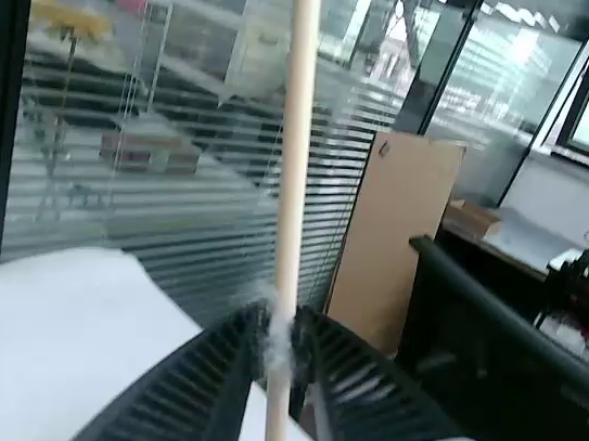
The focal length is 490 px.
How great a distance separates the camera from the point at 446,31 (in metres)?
1.183

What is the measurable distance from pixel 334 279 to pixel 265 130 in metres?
0.436

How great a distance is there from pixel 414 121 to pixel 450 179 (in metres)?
0.288

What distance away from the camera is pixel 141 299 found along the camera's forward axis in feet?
2.130

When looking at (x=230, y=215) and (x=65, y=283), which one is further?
(x=230, y=215)

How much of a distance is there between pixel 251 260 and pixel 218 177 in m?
0.235

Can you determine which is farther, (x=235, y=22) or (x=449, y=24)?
(x=449, y=24)

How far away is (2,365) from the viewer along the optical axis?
1.602 ft

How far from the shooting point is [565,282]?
44.19 inches

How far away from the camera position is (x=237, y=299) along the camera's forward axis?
3.480 ft

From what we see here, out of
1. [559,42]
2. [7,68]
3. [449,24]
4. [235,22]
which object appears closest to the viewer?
[7,68]

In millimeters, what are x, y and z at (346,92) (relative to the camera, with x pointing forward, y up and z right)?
(1025, 267, 109)

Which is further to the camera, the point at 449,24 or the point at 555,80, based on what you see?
the point at 555,80

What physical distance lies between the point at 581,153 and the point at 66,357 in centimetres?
209.5

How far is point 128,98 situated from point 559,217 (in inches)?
73.78

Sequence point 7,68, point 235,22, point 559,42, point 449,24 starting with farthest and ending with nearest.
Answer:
point 559,42 > point 449,24 > point 235,22 > point 7,68

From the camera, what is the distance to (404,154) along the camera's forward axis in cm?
123.0

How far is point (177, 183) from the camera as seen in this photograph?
0.820 meters

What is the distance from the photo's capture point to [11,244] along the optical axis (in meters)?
0.656

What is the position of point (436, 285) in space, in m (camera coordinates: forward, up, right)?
(0.615, -0.083, 0.180)

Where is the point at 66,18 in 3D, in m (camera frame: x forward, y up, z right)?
(0.588, 0.237, -0.268)

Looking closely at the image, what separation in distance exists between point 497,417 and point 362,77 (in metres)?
0.709

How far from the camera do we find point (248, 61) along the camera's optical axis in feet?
2.660
